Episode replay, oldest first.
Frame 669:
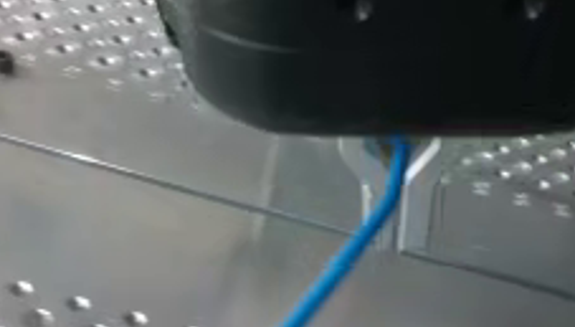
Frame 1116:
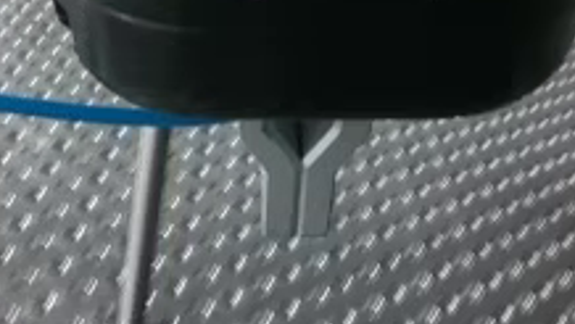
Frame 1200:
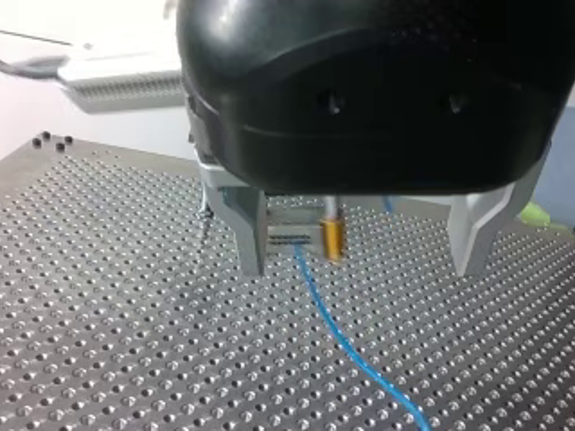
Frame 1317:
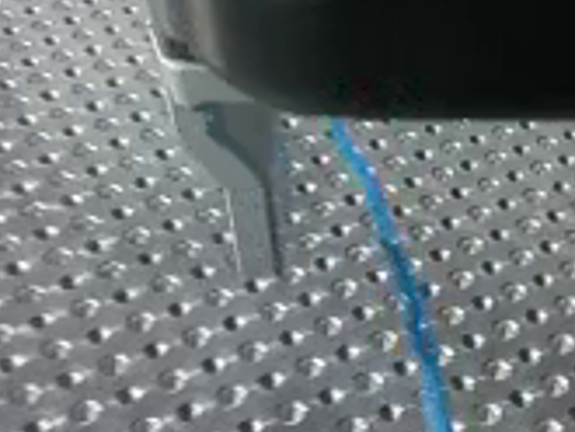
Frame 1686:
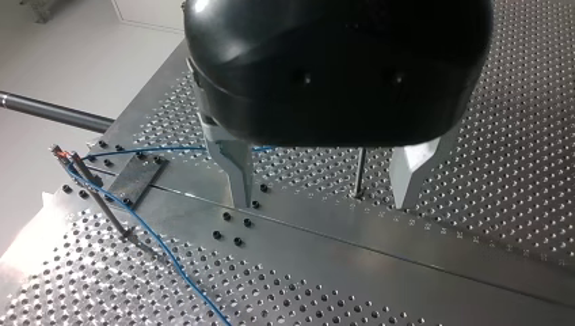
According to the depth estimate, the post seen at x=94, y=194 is 19.3 inches from the camera.
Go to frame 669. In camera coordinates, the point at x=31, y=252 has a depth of 11.3 inches.
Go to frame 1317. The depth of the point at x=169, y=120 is 18.1 inches.
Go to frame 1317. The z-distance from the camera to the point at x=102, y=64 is 19.3 inches.
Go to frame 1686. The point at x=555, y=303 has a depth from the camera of 18.6 inches.
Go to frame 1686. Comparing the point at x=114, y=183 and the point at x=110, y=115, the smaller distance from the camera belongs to the point at x=114, y=183.
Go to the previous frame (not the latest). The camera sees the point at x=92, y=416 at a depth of 13.4 inches.
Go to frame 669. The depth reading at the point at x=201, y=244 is 12.0 inches.
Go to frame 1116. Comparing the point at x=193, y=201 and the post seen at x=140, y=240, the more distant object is the point at x=193, y=201.
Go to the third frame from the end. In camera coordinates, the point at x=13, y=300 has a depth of 17.9 inches.
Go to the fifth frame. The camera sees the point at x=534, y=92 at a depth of 27.1 inches.
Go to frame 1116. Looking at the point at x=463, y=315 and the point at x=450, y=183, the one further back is the point at x=450, y=183.
